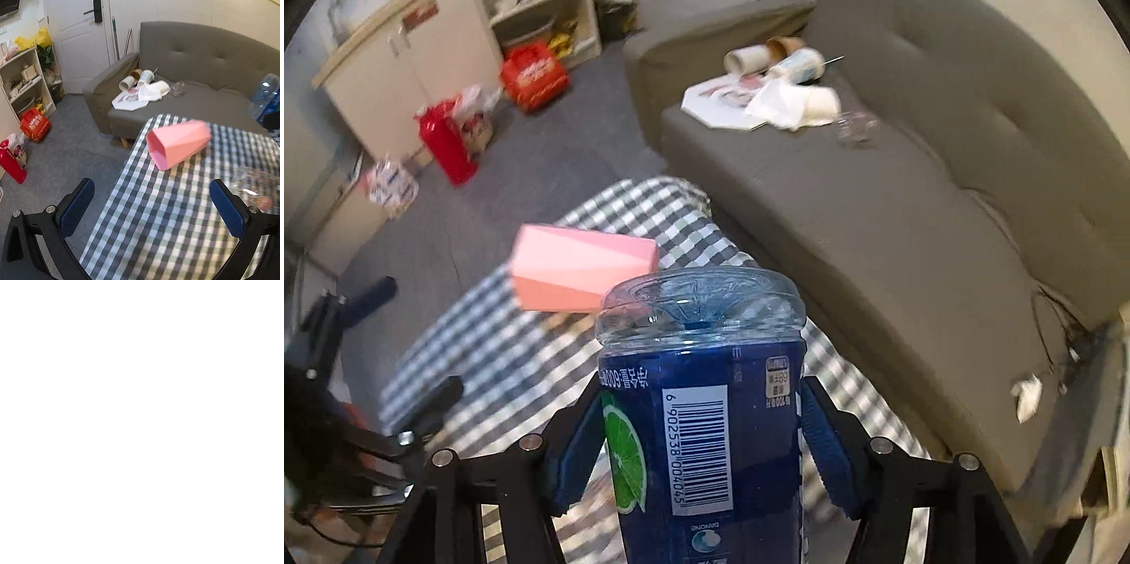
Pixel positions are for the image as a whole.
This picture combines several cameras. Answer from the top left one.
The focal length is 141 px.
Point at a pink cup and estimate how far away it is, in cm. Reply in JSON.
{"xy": [178, 147], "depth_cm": 19.1}
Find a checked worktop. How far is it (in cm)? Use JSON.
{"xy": [168, 223], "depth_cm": 16.6}
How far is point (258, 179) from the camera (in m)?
0.198
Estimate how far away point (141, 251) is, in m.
0.138
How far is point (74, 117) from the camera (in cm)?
121.1
